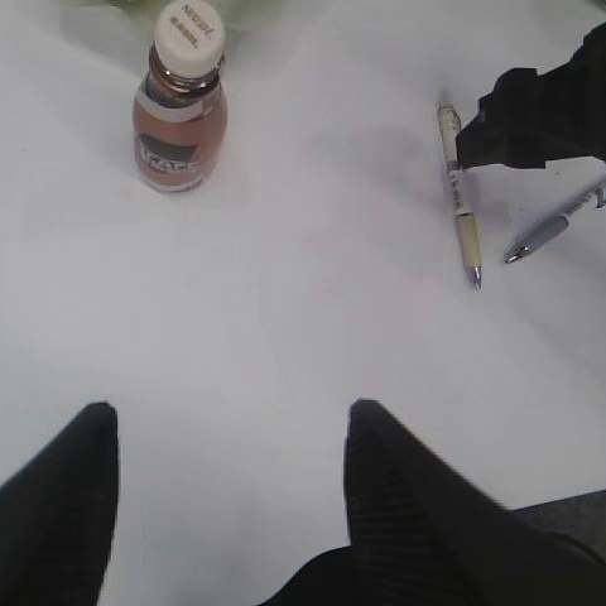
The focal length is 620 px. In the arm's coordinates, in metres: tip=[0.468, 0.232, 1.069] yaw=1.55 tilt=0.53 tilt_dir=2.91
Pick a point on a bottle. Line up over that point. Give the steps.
Bottle: pixel (179, 106)
Spot straight below the gripper: (169, 397)
Error right in the picture ≈ -0.004 m
Error up in the picture ≈ 0.152 m
Picture right, in the arm's axes = (cos(yaw), sin(yaw)) = (cos(1.55), sin(1.55)) = (0.021, 1.000)
Picture up, in the arm's axes = (-sin(yaw), cos(yaw)) = (-1.000, 0.021)
Move = error right · picture right + error up · picture up = -0.004 · (0.021, 1.000) + 0.152 · (-1.000, 0.021) = (-0.152, -0.001) m
Target = tip + move = (0.468, 0.232) + (-0.152, -0.001) = (0.316, 0.231) m
Length of the move = √((-0.152)² + (-0.001)²) = 0.152 m
Already lined up (within 0.02 m)? 0.152 ≥ 0.02, so no
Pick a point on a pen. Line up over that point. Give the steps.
Pen: pixel (450, 119)
Spot straight below the gripper: (169, 397)
Error right in the picture ≈ 0.206 m
Error up in the picture ≈ 0.209 m
Picture right, in the arm's axes = (cos(yaw), sin(yaw)) = (cos(1.55), sin(1.55)) = (0.021, 1.000)
Picture up, in the arm's axes = (-sin(yaw), cos(yaw)) = (-1.000, 0.021)
Move = error right · picture right + error up · picture up = 0.206 · (0.021, 1.000) + 0.209 · (-1.000, 0.021) = (-0.205, 0.210) m
Target = tip + move = (0.468, 0.232) + (-0.205, 0.210) = (0.263, 0.442) m
Length of the move = √((-0.205)² + 0.210²) = 0.293 m
Already lined up (within 0.02 m)? 0.293 ≥ 0.02, so no
